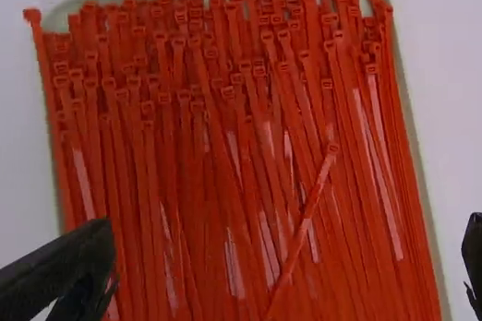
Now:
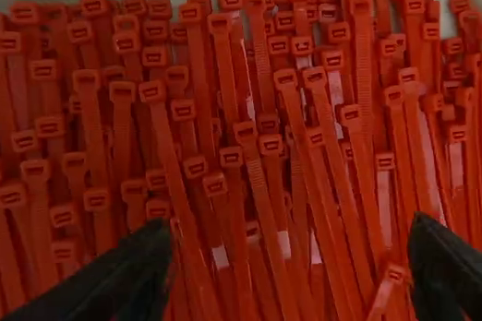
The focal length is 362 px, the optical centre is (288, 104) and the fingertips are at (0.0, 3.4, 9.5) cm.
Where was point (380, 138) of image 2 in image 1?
[323, 70]
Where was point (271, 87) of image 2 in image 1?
[259, 42]
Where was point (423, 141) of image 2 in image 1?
[349, 72]
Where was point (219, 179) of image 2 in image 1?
[230, 88]
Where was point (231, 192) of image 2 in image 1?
[237, 97]
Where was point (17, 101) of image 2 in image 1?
[124, 46]
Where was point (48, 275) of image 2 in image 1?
[138, 138]
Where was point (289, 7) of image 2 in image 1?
out of view
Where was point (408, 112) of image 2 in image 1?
[339, 56]
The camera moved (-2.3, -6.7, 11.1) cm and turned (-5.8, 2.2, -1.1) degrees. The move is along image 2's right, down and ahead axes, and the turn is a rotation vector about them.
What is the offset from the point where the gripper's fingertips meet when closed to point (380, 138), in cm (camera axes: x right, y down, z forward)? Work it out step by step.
In image 1: (323, 70)
Lens distortion: small
Corrected for the turn = (323, 70) rotated by (5.8, -2.2, 1.1) degrees = (310, 33)
Shift in y = 33 - 138 = -105 px
Pixels from centre = 33 - 104 = -71 px
Depth = (focal length * move down - pixels from centre * move ahead) / shift = (362 * (-6.7) - (-71) * 11.1) / (-105) = (-2425.4 - (-788.1)) / (-105) = -1637.3 / (-105) = 15.6 cm
Right of the camera = (x - centre x) * depth / focal length = (380 - 288) * 15.6 / 362 = 4.0 cm
Down from the camera = (y - centre y) * depth / focal length = (138 - 104) * 15.6 / 362 = 1.5 cm
Offset = (right, down, depth) - fingertips = (4.0, 1.5, 15.6) - (0.0, 3.4, 9.5) = (4.0, -1.9, 6.1) cm
If I closed now, would that point be between the fingertips? no
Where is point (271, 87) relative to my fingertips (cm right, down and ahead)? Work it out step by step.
In image 1: (259, 42)
Lens distortion: small
Corrected for the turn = (259, 42) rotated by (5.8, -2.2, 1.1) degrees = (246, 2)
Shift in y = 2 - 87 = -85 px
Pixels from centre = 2 - 104 = -102 px
Depth = (focal length * move down - pixels from centre * move ahead) / shift = (362 * (-6.7) - (-102) * 11.1) / (-85) = (-2425.4 - (-1132.2)) / (-85) = -1293.2 / (-85) = 15.2 cm
Right of the camera = (x - centre x) * depth / focal length = (271 - 288) * 15.2 / 362 = -0.7 cm
Down from the camera = (y - centre y) * depth / focal length = (87 - 104) * 15.2 / 362 = -0.7 cm
Offset = (right, down, depth) - fingertips = (-0.7, -0.7, 15.2) - (0.0, 3.4, 9.5) = (-0.7, -4.1, 5.7) cm
If I closed now, would that point be between the fingertips? no
